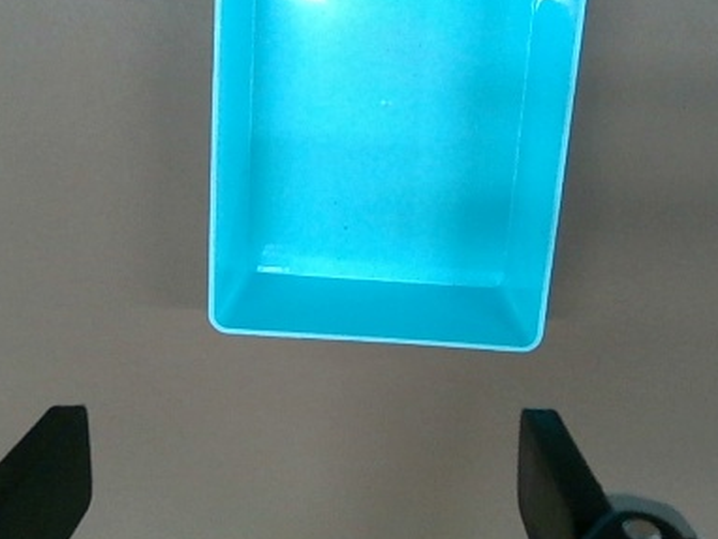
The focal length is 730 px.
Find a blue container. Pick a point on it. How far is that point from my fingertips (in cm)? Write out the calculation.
Where the fingertips would meet: pixel (304, 450), depth ≈ 16.4 cm
Blue container: pixel (401, 12), depth ≈ 57.6 cm
Forward = object depth - fingertip depth = 57.6 - 16.4 = 41.2 cm
Right of the fingertips ≈ 5.1 cm
Down from the fingertips ≈ -19.1 cm
Total distance = √(forward² + right² + down²) = √(41.2² + 5.1² + (-19.1)²) = 45.7 cm
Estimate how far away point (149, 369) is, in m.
0.642
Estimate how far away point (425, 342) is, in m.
0.523
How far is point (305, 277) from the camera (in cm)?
62.1
